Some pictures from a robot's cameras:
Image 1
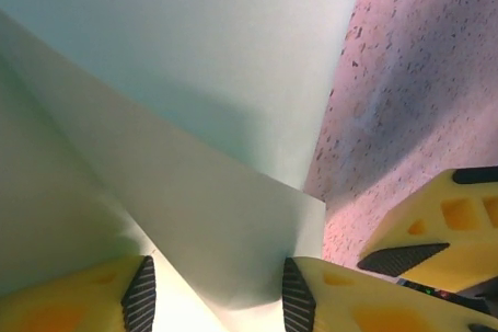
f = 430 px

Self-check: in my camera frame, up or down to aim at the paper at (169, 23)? up
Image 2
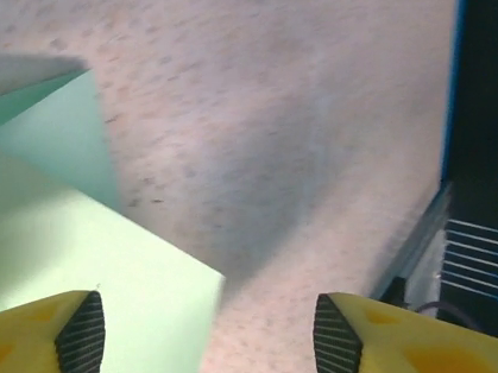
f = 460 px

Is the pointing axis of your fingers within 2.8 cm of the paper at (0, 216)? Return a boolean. false
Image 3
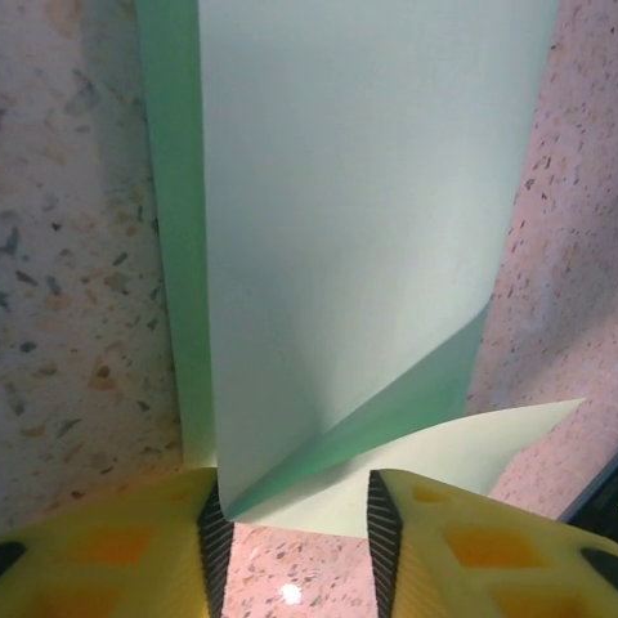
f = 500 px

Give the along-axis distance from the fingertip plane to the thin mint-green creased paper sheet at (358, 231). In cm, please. 1.7
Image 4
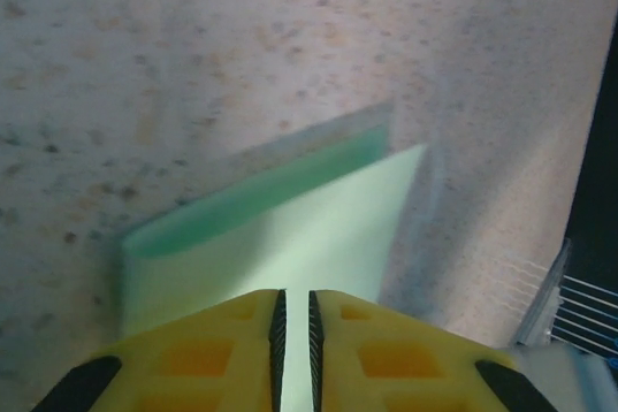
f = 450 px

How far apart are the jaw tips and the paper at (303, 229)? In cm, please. 3.3
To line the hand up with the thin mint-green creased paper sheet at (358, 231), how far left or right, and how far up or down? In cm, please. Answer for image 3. 1.0 right, then 4.5 up
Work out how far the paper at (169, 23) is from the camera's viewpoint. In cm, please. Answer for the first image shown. 7.1
